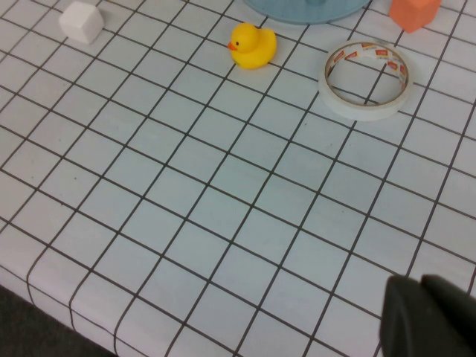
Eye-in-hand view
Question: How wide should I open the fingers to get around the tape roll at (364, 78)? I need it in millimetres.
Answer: 93 millimetres

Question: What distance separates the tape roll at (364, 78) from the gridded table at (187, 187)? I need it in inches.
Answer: 8.7 inches

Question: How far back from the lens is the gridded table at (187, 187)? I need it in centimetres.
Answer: 43.2 centimetres

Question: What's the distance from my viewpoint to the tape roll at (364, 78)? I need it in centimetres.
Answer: 47.9 centimetres

